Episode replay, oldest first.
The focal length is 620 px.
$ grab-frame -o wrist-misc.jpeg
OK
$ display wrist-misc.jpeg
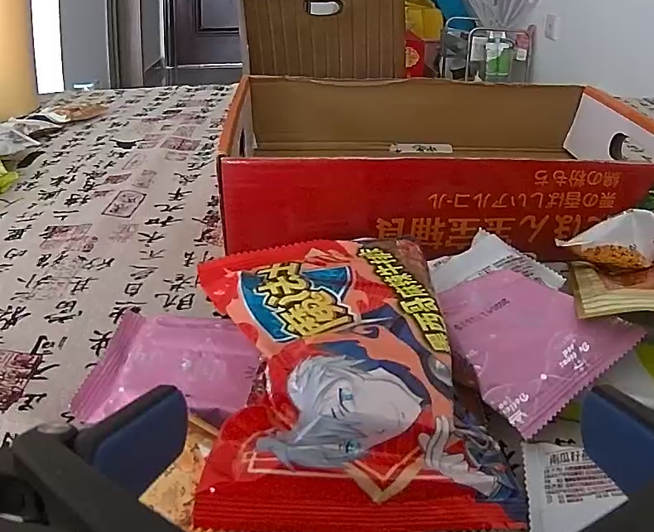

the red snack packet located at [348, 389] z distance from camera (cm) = 18.6
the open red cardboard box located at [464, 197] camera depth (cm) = 34.7
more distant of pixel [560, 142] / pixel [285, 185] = pixel [560, 142]
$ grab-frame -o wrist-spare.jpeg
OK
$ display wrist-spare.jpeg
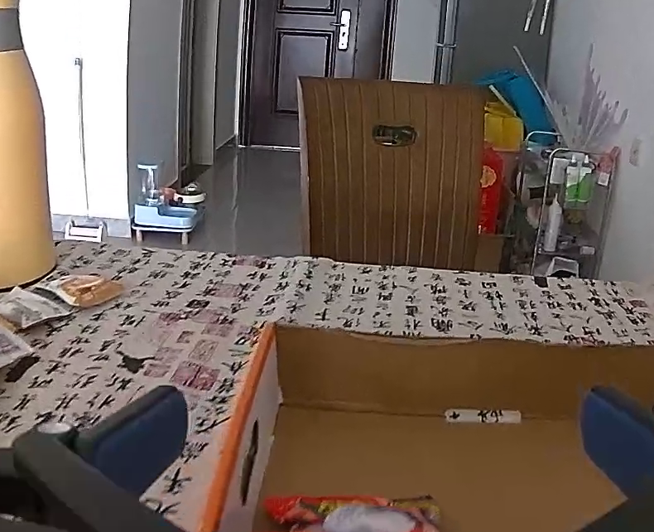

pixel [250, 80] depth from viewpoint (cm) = 466.6
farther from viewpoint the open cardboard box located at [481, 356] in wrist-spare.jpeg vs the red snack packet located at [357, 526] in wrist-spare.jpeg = open cardboard box
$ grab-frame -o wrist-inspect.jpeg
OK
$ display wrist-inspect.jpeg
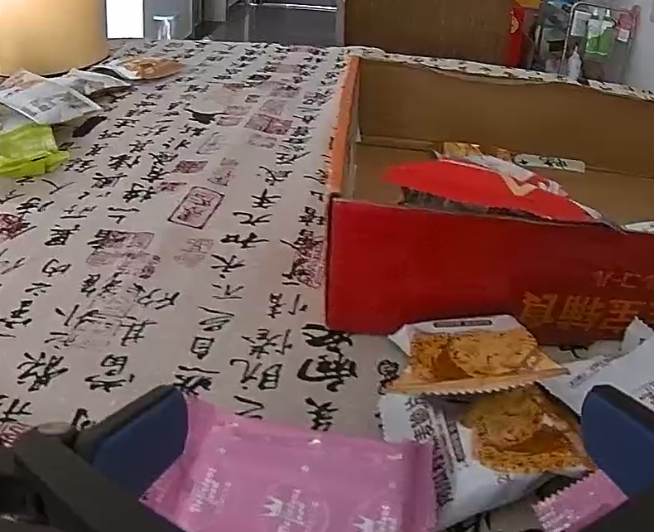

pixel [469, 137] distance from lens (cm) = 45.9
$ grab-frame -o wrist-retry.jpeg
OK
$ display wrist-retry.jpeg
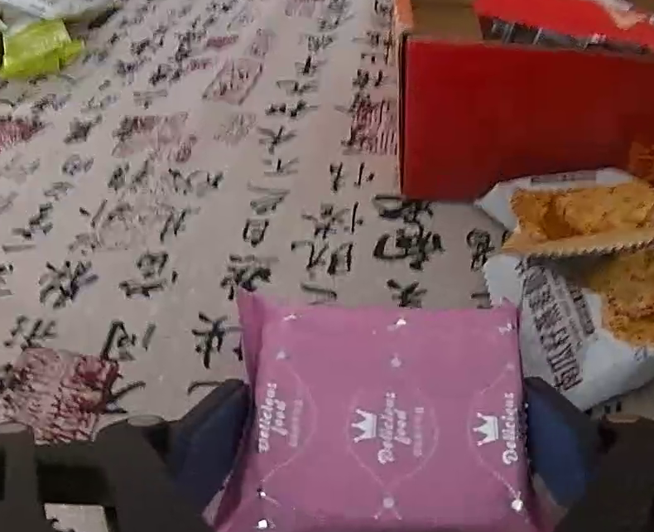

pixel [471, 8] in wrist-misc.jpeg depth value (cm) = 255.5
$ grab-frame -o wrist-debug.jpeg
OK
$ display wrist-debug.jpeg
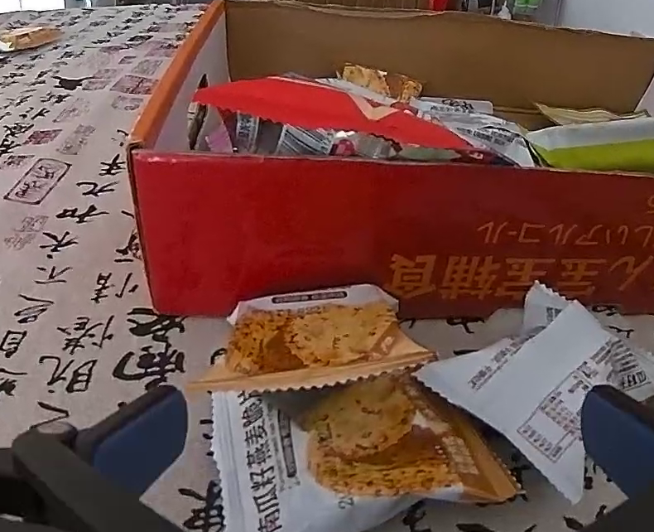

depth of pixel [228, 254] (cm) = 21.1
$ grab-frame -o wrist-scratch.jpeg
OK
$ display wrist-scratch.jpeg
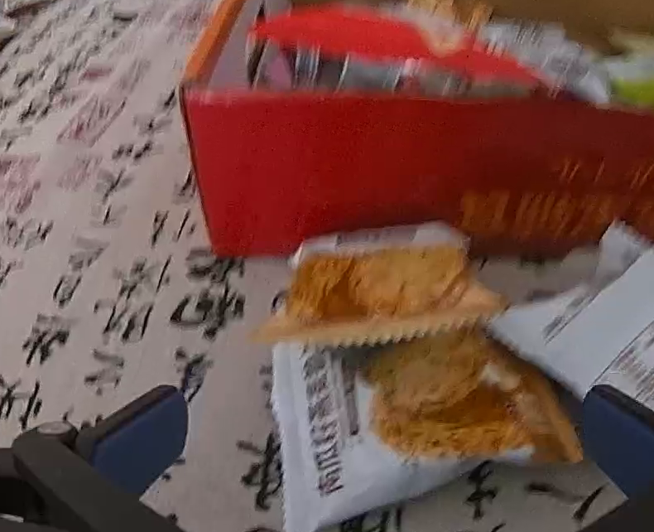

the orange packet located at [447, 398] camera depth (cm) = 15.8
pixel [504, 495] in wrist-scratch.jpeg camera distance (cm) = 15.5
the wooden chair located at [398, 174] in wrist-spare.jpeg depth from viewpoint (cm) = 123.2
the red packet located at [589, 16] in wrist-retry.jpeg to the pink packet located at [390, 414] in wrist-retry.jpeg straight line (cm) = 14.4
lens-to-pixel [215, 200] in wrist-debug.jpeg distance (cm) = 19.7
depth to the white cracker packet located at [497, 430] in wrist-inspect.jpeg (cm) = 21.4
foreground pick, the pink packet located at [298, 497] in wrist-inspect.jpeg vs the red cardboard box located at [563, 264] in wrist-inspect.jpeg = pink packet
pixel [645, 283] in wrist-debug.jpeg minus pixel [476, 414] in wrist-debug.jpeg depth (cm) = 5.5
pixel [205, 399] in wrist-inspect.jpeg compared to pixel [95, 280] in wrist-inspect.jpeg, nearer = pixel [205, 399] in wrist-inspect.jpeg
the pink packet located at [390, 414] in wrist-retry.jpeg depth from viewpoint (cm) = 13.4
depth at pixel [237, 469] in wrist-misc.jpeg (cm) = 17.0
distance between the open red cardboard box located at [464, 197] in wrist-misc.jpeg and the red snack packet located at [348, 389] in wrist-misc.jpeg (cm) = 19.2
